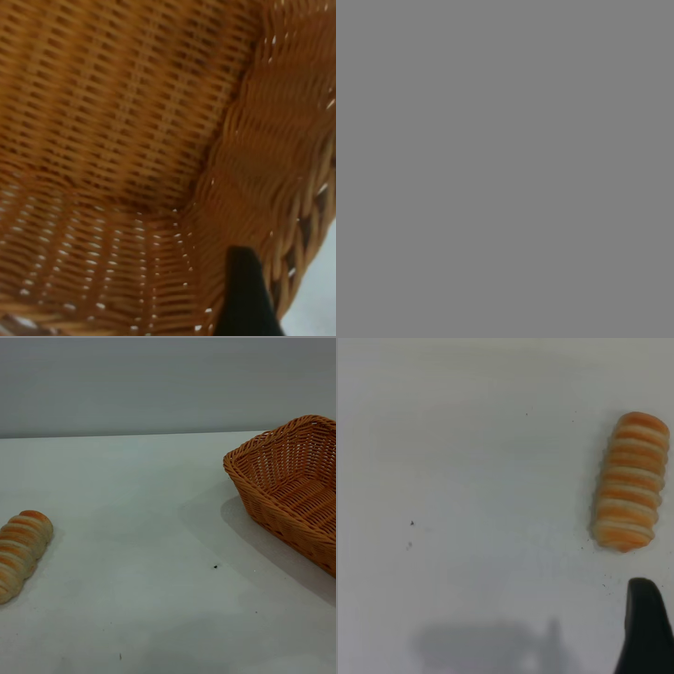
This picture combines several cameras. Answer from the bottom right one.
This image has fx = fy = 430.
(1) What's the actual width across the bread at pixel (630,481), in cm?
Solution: ~6.5 cm
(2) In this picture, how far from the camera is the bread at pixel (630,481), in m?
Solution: ~0.416 m
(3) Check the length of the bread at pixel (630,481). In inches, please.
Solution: ~5.8 in
